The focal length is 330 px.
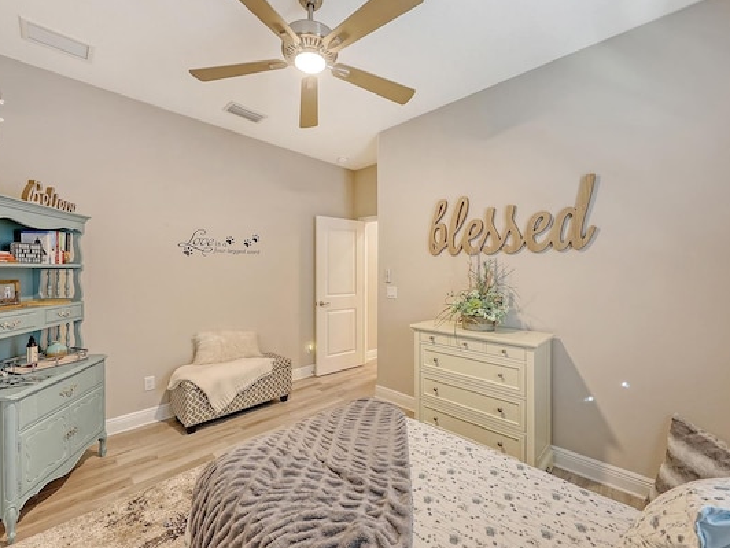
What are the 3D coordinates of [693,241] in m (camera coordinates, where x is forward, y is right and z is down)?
(1.89, 1.82, -0.18)

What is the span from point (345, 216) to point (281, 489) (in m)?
3.80

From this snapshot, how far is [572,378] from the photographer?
229 centimetres

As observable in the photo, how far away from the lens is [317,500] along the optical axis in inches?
39.8

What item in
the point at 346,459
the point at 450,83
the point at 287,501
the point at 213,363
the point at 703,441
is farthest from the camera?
the point at 213,363

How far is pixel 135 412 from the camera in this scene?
2766 mm

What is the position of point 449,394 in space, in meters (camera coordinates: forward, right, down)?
(2.43, 0.61, 0.88)

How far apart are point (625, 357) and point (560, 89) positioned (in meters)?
1.82

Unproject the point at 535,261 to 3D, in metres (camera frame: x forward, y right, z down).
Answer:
(2.45, 1.24, -0.09)

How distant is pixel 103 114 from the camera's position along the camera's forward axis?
2601 mm

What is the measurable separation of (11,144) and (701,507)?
3757mm

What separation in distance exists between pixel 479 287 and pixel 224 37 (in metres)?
2.44

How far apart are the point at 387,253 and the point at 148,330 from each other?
2.32m

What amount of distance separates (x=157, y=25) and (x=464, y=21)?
1.80m

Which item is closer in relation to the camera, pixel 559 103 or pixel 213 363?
pixel 559 103

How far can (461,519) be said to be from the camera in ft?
3.54

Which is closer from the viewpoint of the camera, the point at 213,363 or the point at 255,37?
the point at 255,37

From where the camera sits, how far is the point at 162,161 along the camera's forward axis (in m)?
2.92

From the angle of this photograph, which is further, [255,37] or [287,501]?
[255,37]

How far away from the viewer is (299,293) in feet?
13.2

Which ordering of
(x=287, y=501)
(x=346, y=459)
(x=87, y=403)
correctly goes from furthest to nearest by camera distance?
(x=87, y=403) > (x=346, y=459) > (x=287, y=501)

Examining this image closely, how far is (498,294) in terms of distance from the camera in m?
2.62

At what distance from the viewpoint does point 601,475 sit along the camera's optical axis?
2.16 meters
